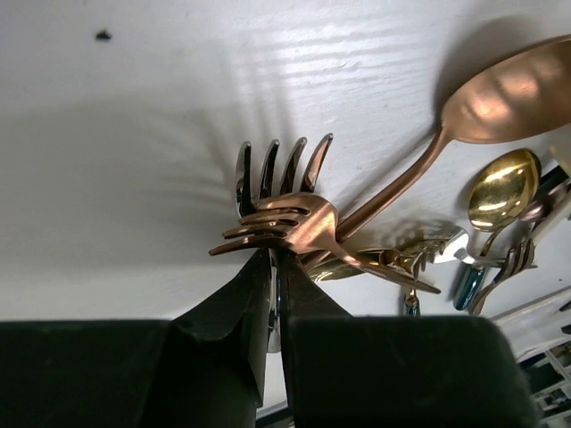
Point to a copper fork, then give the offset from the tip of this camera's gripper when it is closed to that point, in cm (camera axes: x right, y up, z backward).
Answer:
(290,223), offset (0.7, 1.5, 2.7)

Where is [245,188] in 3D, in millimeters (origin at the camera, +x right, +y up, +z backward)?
(-13, 10, -109)

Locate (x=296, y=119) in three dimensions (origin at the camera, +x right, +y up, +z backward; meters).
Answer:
(0.002, 0.029, -0.100)

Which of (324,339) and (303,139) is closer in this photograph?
(324,339)

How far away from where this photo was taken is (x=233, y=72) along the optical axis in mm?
83

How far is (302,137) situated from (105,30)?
0.185 feet

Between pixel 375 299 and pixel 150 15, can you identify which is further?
pixel 375 299

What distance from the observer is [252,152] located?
10.3 centimetres

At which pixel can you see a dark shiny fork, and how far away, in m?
[271,169], 0.108 m

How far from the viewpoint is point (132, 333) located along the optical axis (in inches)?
1.32

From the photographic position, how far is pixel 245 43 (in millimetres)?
79

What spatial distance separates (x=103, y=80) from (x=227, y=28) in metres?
0.029

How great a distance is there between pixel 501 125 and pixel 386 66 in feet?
0.172

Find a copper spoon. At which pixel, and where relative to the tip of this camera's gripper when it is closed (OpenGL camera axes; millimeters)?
[505,89], offset (74, 57, 41)

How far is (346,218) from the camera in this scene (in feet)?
0.469

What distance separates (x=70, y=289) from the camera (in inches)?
4.81

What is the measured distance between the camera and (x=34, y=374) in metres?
0.031

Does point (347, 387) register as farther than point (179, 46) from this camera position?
No

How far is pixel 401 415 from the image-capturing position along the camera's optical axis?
2.9 centimetres

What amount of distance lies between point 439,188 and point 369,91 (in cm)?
7.3
